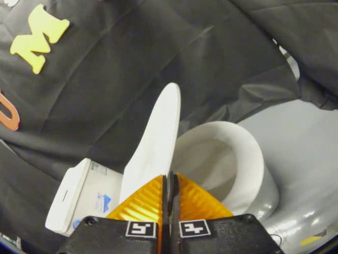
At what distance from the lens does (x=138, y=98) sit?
3.052ft

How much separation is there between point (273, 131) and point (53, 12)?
1.376 metres

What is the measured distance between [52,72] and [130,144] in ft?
2.470

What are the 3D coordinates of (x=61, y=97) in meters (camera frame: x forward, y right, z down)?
(0.830, -0.653, -0.184)

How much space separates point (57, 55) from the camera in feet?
2.199

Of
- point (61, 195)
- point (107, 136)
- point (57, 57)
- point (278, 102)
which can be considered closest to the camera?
point (61, 195)

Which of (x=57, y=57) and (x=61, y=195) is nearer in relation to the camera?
(x=61, y=195)

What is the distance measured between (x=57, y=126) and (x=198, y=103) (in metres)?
0.968

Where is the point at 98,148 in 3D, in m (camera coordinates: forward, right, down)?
(1.104, -0.501, 0.185)

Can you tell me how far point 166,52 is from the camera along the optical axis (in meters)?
0.788

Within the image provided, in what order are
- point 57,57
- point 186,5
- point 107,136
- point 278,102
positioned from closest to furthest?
point 186,5, point 57,57, point 278,102, point 107,136

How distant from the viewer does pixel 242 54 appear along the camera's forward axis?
0.728 m

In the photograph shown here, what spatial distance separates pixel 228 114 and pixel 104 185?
0.874 meters

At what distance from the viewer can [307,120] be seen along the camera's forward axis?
1.839 feet

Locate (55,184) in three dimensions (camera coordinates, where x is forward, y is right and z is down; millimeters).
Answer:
(1032, -918, 576)

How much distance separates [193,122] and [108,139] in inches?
23.05

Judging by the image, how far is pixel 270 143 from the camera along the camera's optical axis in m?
0.674

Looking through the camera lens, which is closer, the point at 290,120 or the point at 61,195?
the point at 61,195

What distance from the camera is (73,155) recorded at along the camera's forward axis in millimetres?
1103

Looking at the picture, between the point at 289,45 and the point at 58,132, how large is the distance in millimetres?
1430

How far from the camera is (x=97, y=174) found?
0.541 m

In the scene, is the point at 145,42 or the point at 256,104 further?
the point at 256,104

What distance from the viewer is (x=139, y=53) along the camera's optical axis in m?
0.773
